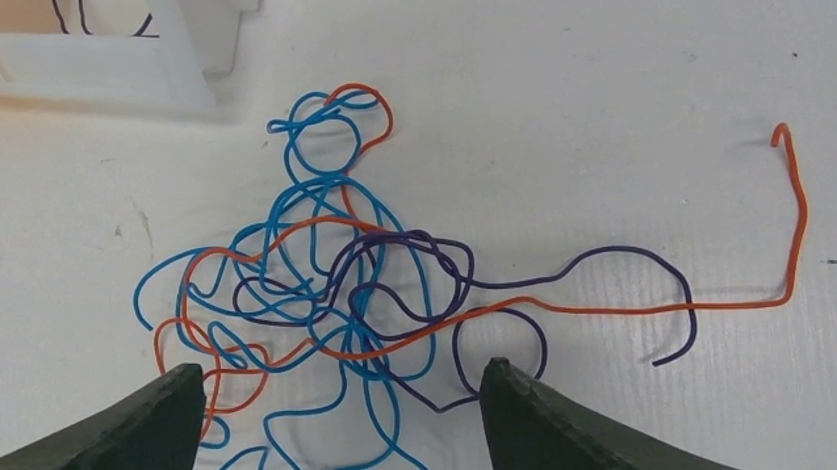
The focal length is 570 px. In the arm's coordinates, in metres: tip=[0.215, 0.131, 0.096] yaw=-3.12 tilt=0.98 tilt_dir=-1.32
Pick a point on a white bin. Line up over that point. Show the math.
White bin: at (107, 66)
Where the gripper would land: (412, 360)
Error right in the picture ≈ -0.118 m
Error up in the picture ≈ 0.123 m
Picture right, in the arm's axes = (cos(yaw), sin(yaw)) = (cos(-3.12), sin(-3.12)) = (-1.000, -0.022)
Picture up, in the arm's axes = (-sin(yaw), cos(yaw)) = (0.022, -1.000)
Move = error right × picture right + error up × picture up = -0.118 × (-1.000, -0.022) + 0.123 × (0.022, -1.000) = (0.121, -0.120) m
New position = tip + move = (0.215, 0.131) + (0.121, -0.120) = (0.336, 0.011) m
Distance to move = √(0.121² + (-0.120)²) = 0.170 m
Already lined up (within 0.02 m)? 0.170 ≥ 0.02, so no
